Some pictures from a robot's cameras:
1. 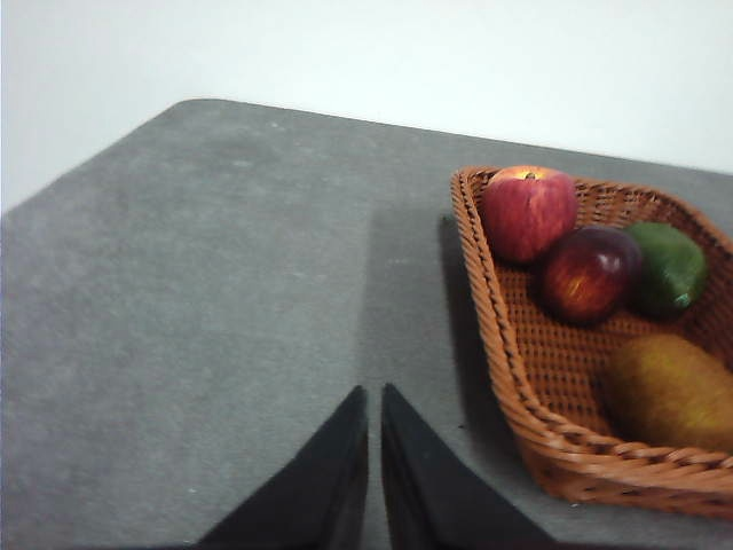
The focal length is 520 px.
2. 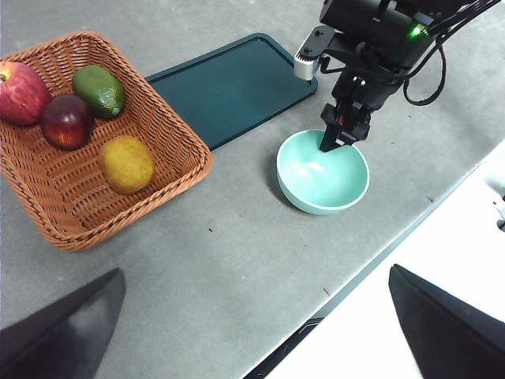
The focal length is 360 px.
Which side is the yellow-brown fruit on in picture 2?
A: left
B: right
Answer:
A: left
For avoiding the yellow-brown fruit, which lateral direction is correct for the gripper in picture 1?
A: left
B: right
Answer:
A: left
